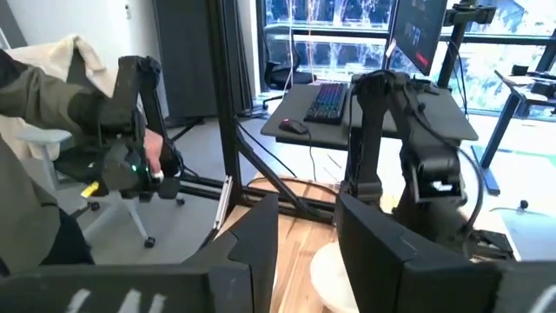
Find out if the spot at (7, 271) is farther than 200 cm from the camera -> no
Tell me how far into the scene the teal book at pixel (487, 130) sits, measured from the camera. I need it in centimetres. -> not in this picture
